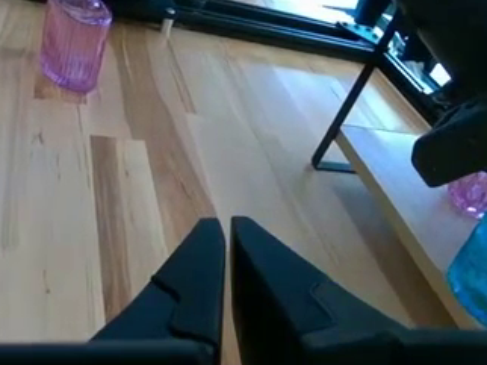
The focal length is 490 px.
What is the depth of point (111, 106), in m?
0.424
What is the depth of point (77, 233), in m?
0.306
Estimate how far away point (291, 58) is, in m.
0.618
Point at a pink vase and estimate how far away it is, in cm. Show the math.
Location: (76, 15)
Edge pixels: (45, 30), (105, 38)
Span in pixels = √((105 - 45)² + (38 - 30)²) = 61 px
Actual span ≈ 5.2 cm
Distance = focal length × actual span / span in pixels = 490 × 5.2 / 61 = 41.8 cm
